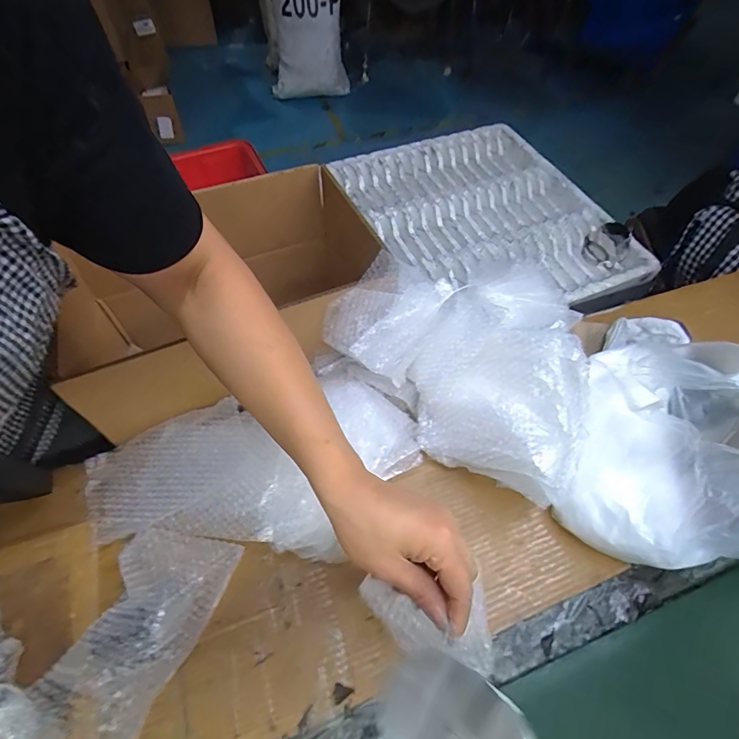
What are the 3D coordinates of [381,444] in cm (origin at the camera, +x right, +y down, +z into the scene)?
(1.3, 7.9, 44.1)

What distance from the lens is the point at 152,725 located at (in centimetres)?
35.7

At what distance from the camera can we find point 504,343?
0.44 m

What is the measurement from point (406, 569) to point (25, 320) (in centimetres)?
27.8

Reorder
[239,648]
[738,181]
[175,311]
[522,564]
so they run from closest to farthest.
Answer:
[175,311] → [239,648] → [522,564] → [738,181]

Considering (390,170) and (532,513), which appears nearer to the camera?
(532,513)

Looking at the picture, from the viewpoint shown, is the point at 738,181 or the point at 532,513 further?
the point at 738,181

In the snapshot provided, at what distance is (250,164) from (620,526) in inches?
57.43

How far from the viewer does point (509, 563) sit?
0.44 meters

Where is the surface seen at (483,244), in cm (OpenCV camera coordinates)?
(22.3, -24.3, 80.9)

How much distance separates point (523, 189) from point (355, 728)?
39.25 inches

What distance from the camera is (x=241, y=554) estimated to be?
432mm

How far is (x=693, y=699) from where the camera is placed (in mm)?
394

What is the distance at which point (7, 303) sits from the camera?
0.21 meters

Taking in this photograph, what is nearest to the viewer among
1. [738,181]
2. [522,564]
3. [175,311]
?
[175,311]

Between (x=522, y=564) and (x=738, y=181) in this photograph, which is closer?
(x=522, y=564)

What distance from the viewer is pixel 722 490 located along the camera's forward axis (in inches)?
12.94

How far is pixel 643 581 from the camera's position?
429 mm

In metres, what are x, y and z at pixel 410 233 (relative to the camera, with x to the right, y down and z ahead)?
(0.084, -0.282, 0.861)

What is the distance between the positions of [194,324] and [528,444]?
321 millimetres

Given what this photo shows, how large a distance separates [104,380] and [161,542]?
6.82 inches

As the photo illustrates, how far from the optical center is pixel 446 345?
0.44 m

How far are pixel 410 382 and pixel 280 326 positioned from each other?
0.21 metres
